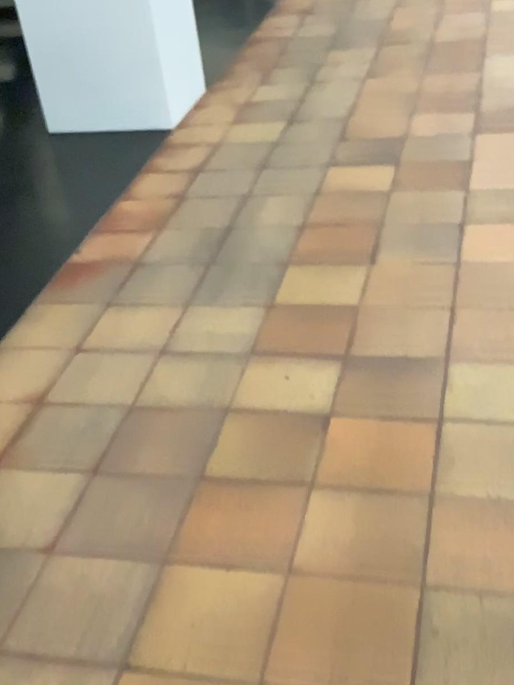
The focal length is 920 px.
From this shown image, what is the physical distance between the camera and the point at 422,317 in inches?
96.1

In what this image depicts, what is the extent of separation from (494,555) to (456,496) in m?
0.17

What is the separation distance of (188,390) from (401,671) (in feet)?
3.19

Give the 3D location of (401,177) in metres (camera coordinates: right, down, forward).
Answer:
(0.50, -0.58, 3.23)

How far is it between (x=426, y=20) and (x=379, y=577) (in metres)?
3.97

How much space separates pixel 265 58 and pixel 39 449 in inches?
123

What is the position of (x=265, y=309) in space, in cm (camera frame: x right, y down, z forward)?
(2, -9, 258)

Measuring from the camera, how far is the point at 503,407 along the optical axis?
2.08 meters

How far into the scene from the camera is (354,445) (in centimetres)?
202

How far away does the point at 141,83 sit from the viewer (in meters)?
3.83

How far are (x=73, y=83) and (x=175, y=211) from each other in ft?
3.51

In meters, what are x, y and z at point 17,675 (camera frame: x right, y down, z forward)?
(-0.42, 0.59, 1.60)

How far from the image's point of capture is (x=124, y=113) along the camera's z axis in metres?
3.91

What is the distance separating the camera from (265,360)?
2.35 meters

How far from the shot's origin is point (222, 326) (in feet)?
8.28

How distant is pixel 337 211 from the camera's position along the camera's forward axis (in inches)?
120

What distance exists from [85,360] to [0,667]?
99 centimetres

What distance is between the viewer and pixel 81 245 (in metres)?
3.08
